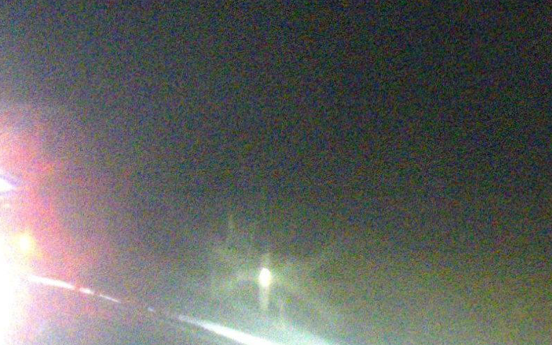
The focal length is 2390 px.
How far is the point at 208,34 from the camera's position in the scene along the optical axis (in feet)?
180

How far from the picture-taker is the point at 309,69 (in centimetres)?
5051

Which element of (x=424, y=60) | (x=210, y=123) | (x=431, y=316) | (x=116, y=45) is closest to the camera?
(x=431, y=316)

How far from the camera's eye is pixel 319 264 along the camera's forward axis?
4005 centimetres

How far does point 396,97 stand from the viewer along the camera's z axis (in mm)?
44893

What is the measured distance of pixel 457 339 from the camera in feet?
86.4

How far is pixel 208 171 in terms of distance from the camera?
61.4 m

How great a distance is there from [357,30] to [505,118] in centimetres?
1518

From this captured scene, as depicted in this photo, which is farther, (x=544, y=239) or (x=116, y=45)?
(x=116, y=45)

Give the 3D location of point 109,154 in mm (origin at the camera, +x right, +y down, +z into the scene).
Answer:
(-5151, -555, 73672)

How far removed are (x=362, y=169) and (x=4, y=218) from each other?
8.17 m

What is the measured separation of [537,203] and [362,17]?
13196 mm

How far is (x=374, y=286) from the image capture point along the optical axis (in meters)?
34.0

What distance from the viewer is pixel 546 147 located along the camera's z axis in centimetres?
3265

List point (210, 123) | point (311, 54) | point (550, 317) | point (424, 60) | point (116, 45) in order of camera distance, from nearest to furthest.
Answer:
point (550, 317) → point (424, 60) → point (311, 54) → point (210, 123) → point (116, 45)

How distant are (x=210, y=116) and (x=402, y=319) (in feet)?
106

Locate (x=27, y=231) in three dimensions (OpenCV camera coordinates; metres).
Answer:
(-5.17, 1.22, 49.63)

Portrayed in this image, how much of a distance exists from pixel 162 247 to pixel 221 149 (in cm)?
518

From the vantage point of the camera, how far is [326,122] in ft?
167

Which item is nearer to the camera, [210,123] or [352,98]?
[352,98]

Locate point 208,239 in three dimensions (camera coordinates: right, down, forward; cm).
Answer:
(-148, 145, 5221)

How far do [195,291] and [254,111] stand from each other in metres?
11.1

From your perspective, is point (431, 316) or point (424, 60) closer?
point (431, 316)
